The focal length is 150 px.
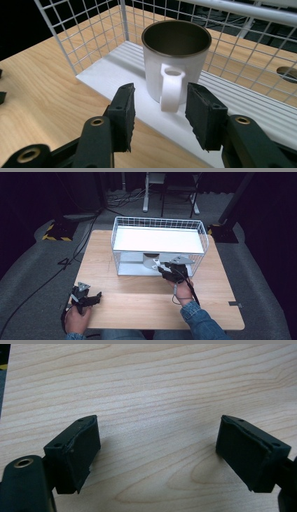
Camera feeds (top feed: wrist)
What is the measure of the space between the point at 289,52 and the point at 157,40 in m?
0.33

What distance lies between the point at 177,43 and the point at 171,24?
0.03m

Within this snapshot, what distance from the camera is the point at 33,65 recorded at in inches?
13.73

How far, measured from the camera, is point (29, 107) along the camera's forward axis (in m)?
0.27

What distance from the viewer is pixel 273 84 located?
288 millimetres

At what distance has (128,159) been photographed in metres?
0.21

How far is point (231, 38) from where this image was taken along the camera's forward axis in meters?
0.39

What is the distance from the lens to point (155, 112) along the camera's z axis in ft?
0.78

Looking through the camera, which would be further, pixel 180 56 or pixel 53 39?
pixel 53 39

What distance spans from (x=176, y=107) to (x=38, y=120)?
0.759ft

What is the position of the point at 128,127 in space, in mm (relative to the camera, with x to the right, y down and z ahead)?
(-10, 22, 76)

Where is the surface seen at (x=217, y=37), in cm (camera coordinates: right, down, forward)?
(18.0, -12.1, 39.5)

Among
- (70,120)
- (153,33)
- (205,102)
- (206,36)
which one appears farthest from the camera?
(70,120)

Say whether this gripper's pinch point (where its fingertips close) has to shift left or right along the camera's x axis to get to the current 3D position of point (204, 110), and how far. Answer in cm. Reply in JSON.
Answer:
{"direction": "right", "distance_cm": 1.9}

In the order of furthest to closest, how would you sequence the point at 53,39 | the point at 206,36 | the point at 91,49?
the point at 53,39 → the point at 91,49 → the point at 206,36

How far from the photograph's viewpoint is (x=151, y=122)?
0.740 feet

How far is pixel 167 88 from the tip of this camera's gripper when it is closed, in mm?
50

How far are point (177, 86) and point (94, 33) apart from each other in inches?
14.33

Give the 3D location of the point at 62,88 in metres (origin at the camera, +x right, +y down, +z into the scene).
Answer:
(-0.168, 0.009, 0.298)

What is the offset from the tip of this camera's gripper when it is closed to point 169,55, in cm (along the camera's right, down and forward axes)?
(1.5, -3.8, 5.7)

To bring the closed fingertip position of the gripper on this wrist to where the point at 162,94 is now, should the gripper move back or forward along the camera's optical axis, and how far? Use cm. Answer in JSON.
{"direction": "forward", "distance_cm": 5.2}

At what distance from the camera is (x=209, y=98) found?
0.08 m

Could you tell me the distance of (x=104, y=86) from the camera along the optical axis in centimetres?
27.6

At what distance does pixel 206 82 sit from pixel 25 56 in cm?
42.4

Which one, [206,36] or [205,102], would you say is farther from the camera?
[206,36]

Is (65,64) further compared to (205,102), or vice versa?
(65,64)

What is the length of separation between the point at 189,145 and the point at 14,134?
0.873 ft
